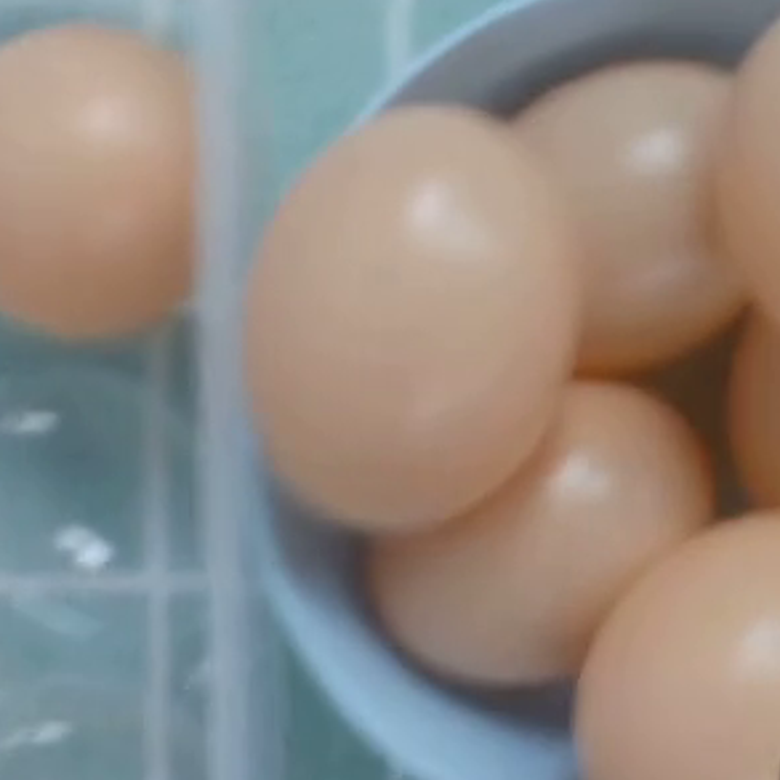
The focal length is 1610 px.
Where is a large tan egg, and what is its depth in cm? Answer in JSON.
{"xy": [416, 272], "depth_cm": 19.6}
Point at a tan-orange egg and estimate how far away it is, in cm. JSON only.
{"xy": [778, 637], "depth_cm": 21.2}
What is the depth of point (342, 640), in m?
0.236
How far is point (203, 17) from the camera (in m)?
0.223
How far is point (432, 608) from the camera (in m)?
0.235
